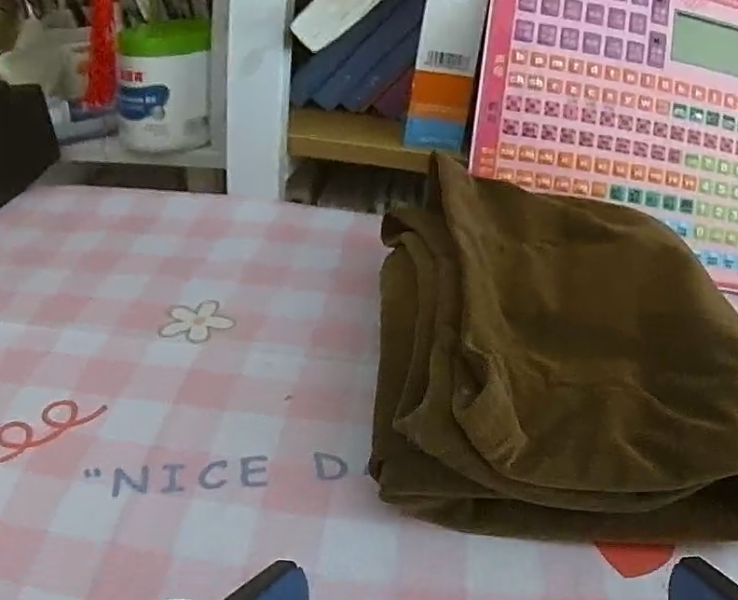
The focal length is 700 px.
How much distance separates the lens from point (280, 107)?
0.455m

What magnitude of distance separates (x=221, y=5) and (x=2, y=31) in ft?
0.692

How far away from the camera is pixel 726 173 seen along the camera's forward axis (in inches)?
16.30

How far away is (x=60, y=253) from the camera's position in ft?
1.347

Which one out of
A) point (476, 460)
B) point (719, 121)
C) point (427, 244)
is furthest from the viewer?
point (719, 121)

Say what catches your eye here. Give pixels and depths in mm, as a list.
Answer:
- checked cloth (22, 336): 336 mm
- brown garment (561, 365): 271 mm

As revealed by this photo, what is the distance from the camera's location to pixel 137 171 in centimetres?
55.8

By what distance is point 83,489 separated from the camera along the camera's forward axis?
0.828 feet

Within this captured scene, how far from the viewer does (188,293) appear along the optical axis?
1.229 feet

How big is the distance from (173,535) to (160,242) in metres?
0.232

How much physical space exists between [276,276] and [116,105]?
0.261m

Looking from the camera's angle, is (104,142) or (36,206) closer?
(36,206)

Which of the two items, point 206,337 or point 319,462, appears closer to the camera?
point 319,462

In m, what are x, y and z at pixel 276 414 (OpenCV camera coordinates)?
(-0.040, 0.048, 0.296)

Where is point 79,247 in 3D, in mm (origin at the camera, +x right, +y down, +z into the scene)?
(-185, -38, 418)

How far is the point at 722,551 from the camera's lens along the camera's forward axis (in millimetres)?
237

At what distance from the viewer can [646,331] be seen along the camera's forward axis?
11.06 inches

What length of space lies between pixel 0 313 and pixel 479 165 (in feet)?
0.965
